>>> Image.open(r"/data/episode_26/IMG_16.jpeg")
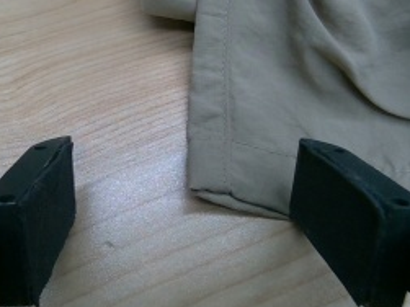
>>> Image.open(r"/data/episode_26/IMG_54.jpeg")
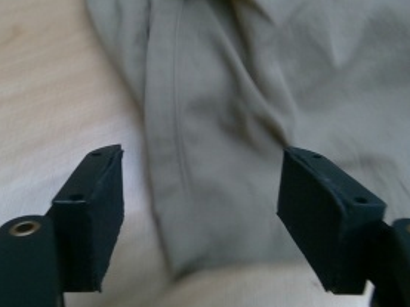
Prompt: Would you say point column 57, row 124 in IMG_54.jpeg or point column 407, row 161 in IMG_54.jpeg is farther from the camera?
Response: point column 407, row 161 in IMG_54.jpeg

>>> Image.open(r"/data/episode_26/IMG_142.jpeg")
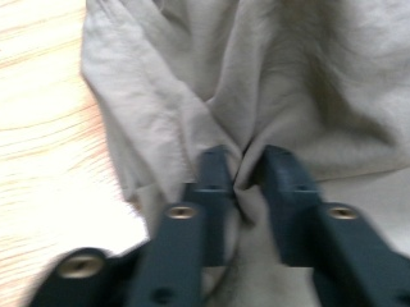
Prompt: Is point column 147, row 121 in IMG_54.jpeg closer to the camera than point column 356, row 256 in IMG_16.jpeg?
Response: no

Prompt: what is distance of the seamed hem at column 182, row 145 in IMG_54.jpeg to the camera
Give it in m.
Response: 0.126

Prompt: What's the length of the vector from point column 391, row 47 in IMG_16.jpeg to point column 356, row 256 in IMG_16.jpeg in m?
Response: 0.103

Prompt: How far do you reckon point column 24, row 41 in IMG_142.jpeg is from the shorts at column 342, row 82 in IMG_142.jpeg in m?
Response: 0.186

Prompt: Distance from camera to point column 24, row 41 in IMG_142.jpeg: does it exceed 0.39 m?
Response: no

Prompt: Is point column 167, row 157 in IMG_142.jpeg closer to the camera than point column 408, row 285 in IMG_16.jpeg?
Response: no

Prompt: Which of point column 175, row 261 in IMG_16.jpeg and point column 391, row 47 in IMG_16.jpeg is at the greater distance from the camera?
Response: point column 391, row 47 in IMG_16.jpeg

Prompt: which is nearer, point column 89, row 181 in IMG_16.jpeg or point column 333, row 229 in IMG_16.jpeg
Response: point column 333, row 229 in IMG_16.jpeg

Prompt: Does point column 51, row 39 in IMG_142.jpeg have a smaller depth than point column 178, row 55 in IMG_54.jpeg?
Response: no

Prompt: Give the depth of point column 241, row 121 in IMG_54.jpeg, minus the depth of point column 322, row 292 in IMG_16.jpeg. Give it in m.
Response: 0.036

